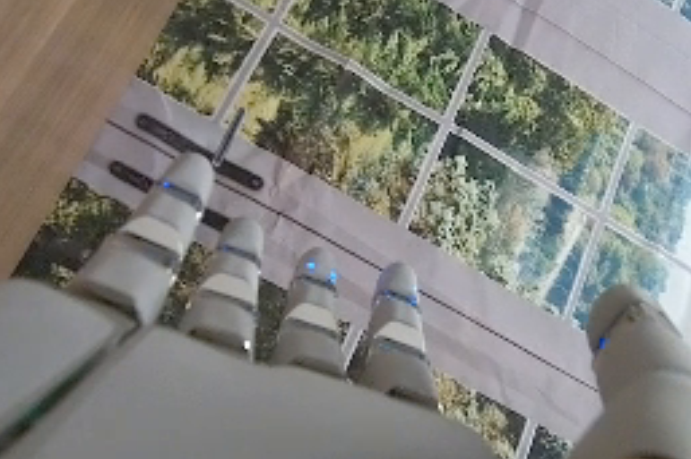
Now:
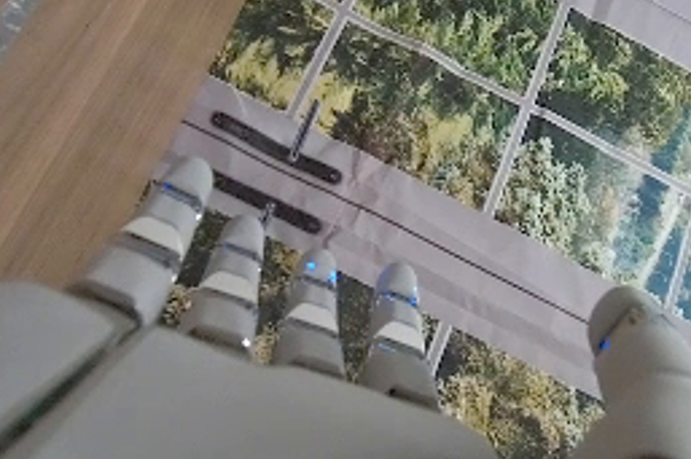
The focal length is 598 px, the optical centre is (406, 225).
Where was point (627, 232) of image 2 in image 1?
[532, 247]
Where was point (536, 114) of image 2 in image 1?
[454, 132]
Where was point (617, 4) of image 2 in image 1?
[535, 33]
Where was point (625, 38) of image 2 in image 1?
[540, 66]
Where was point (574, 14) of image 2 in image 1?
[495, 40]
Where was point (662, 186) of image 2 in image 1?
[567, 206]
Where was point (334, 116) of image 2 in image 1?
[259, 124]
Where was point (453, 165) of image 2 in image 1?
[372, 177]
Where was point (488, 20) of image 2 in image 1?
[413, 40]
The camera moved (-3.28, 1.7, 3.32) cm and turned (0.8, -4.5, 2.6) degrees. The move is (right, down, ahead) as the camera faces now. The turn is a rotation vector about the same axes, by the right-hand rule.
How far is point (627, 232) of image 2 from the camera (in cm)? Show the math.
Same point in image 1: (532, 247)
Lens distortion: small
Corrected for the turn = (532, 247) rotated by (-0.8, 4.5, -2.6) degrees = (583, 249)
Shift in x = 583 − 627 = -44 px
Pixels from centre = 583 − 406 = 177 px
Depth = (focal length × move right − pixels from centre × move ahead) ÷ shift = (598 × (-3.28) − 177 × 3.32) ÷ (-44) = (-1961.44 − 587.64) ÷ (-44) = -2549.08 ÷ (-44) = 57.9 cm
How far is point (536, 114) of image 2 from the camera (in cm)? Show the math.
Same point in image 1: (454, 132)
Lens distortion: small, but non-square pixels can throw off triangulation
Estimated depth ≈ 58.8 cm
